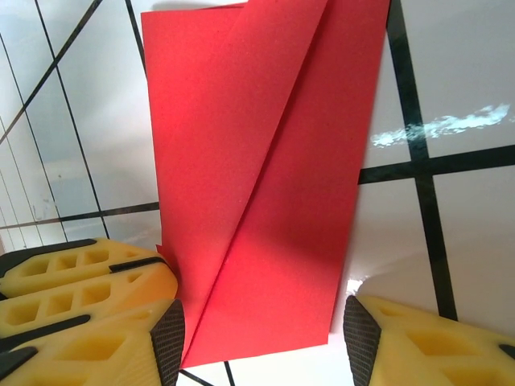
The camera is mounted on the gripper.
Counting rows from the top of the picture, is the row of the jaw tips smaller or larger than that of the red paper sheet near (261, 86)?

larger

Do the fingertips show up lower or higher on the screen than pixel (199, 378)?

higher

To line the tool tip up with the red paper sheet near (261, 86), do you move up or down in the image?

up

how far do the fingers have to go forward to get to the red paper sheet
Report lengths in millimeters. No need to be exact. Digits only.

30

